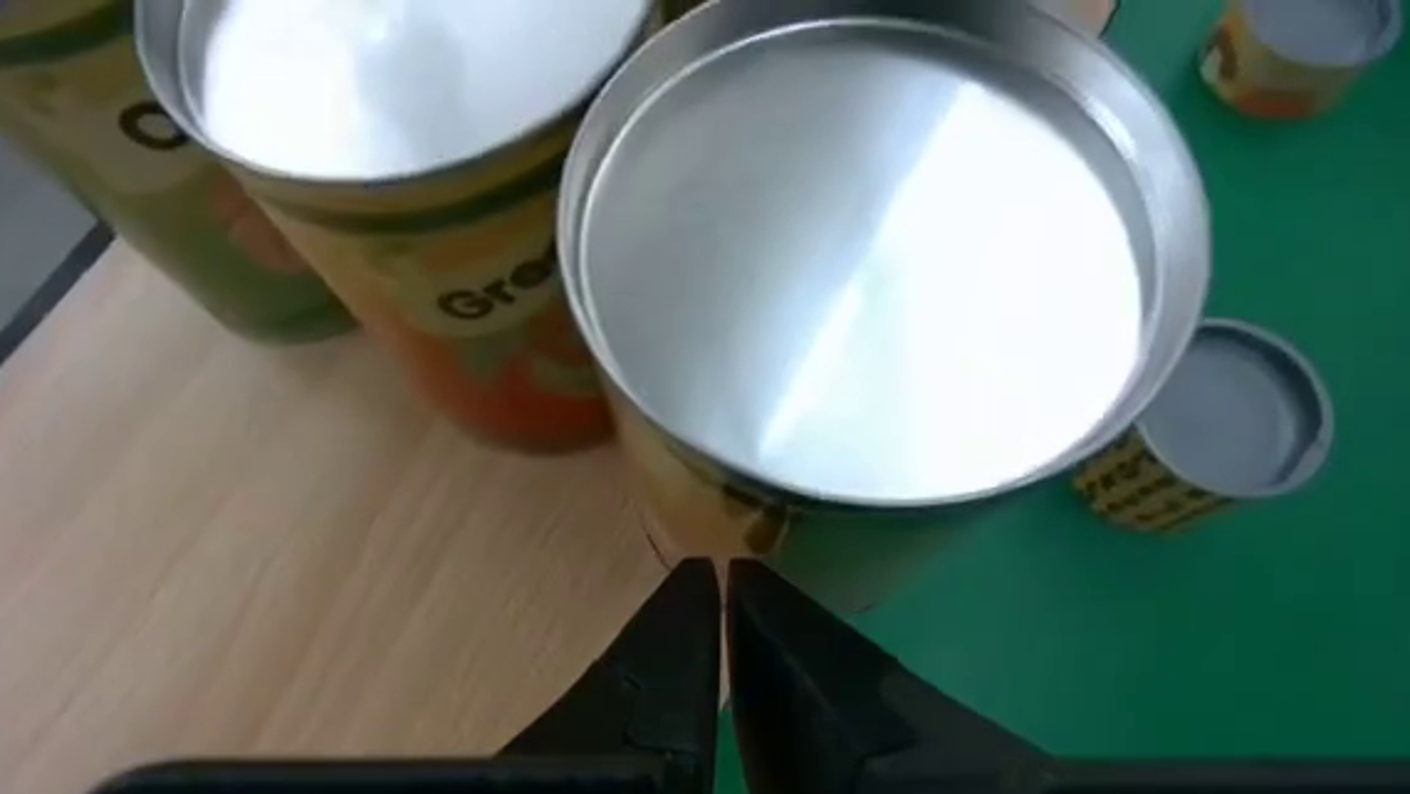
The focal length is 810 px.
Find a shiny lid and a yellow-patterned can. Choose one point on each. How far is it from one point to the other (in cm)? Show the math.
Shiny lid: pixel (340, 87), depth: about 9.4 cm
Yellow-patterned can: pixel (1292, 48), depth: about 34.2 cm
Gap in the image plane: about 34.0 cm
Depth gap = 34.2 - 9.4 = 24.8 cm
Straight-line distance = sqrt(gap in the image plane^2 + depth gap^2) = sqrt(34.0^2 + 24.8^2) = 42.1 cm
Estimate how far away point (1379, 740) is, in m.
0.28
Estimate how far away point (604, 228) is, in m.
0.09
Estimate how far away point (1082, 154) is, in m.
0.09
